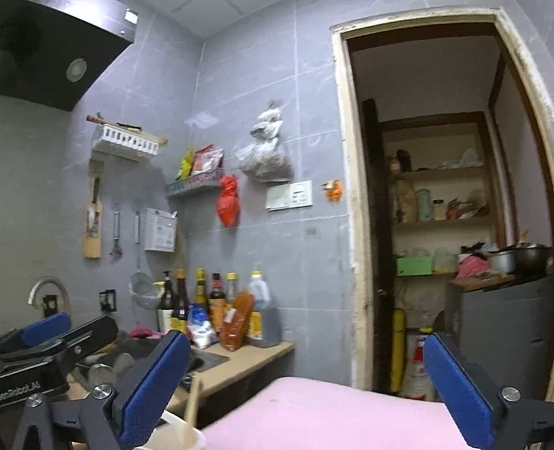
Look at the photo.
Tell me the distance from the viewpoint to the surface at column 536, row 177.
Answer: 0.927 m
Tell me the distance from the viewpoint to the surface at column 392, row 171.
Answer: 1.990 m
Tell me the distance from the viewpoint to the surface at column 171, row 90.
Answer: 1.193 m
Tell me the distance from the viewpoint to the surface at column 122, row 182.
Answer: 0.969 m
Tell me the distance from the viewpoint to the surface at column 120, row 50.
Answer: 0.543 m
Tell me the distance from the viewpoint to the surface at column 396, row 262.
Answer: 1.811 m
